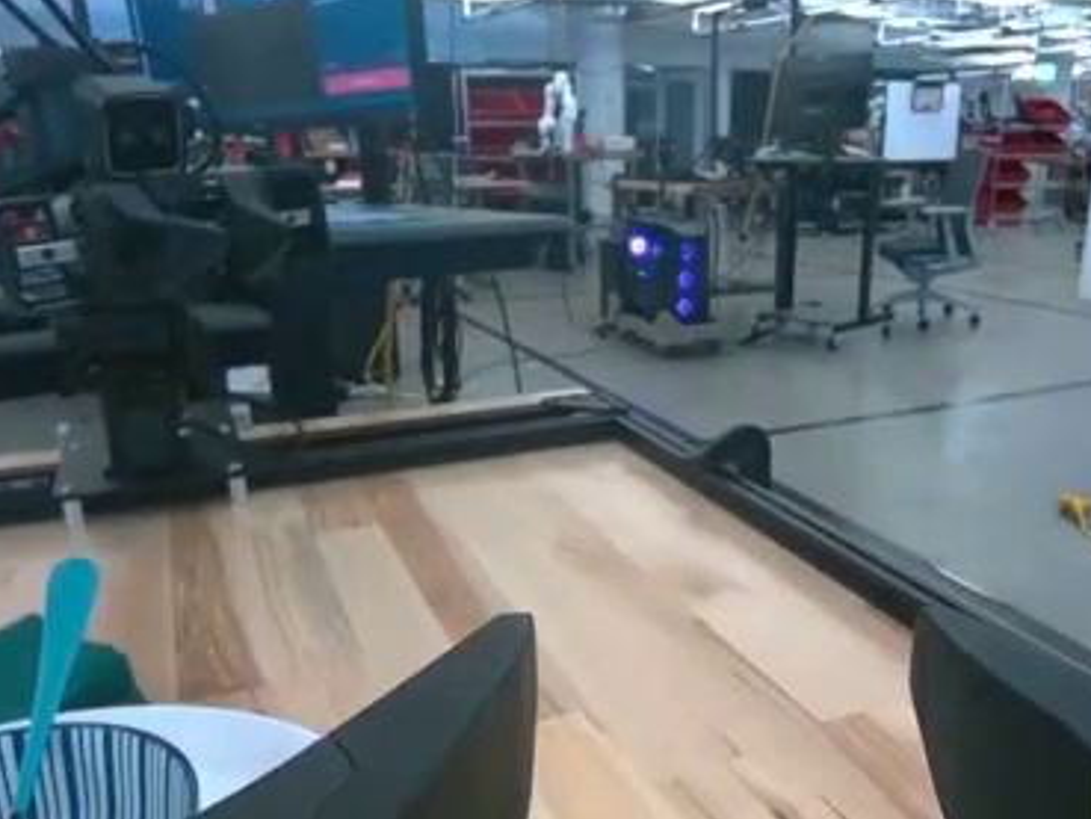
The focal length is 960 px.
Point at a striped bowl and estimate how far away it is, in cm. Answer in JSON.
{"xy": [116, 787], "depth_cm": 31.5}
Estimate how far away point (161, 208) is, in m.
0.523
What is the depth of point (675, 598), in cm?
55.5
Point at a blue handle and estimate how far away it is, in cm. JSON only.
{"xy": [72, 598], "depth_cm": 34.5}
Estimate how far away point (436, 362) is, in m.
1.725
